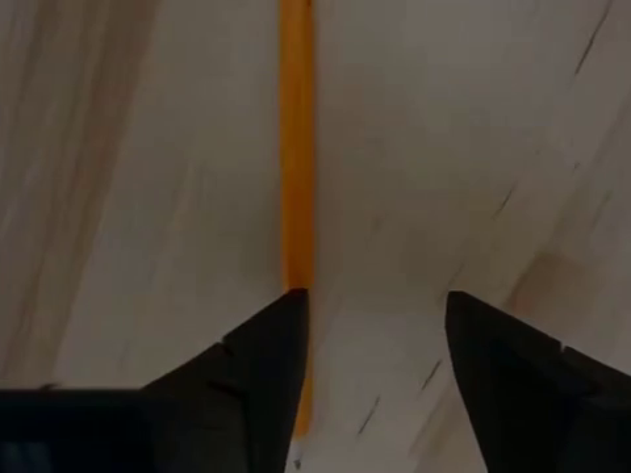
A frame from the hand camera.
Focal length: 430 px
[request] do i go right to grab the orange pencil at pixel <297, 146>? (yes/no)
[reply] no
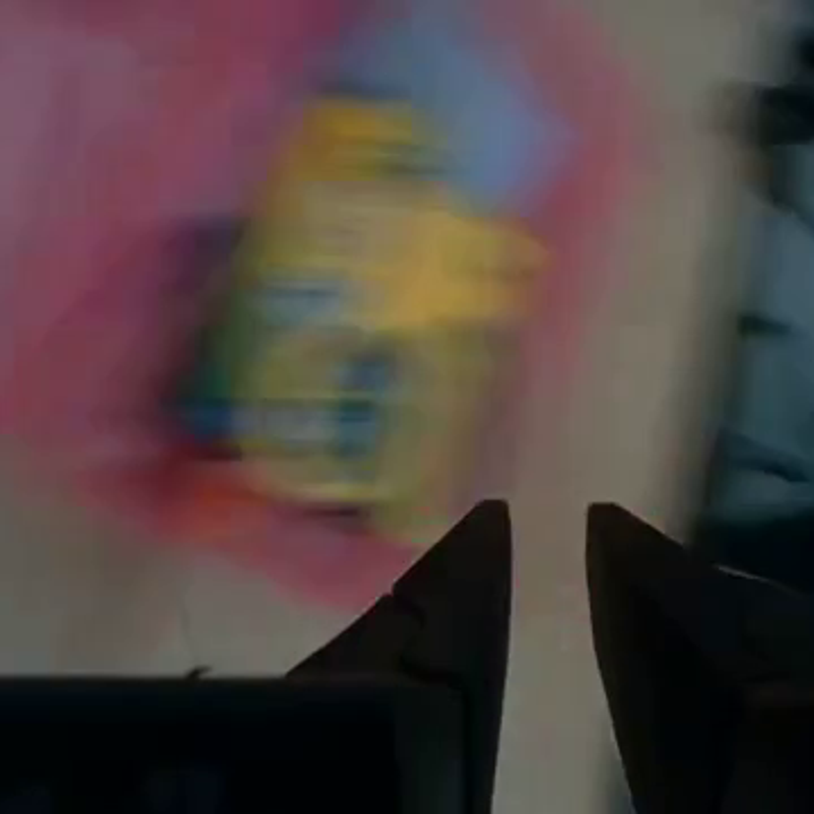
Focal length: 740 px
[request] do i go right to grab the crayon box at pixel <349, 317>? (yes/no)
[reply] no
